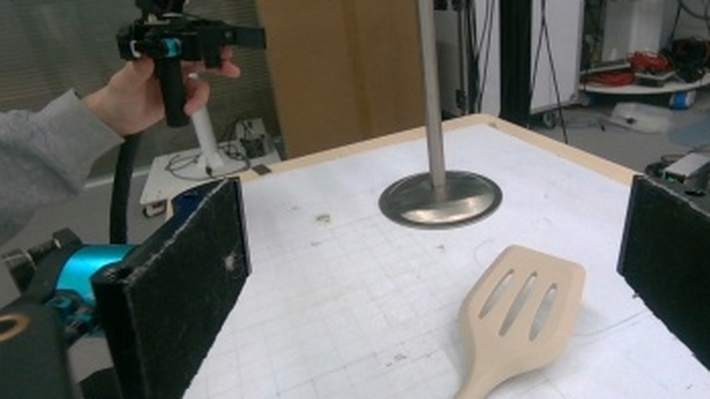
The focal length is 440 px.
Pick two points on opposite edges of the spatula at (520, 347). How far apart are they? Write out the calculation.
Real size ≈ 6.4 cm
Endpoints: (461, 329), (554, 358)
Size in the image = √((554 - 461)² + (358 - 329)²) = 97 px
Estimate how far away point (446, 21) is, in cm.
230.5
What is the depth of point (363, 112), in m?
2.058
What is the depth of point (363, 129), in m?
2.091
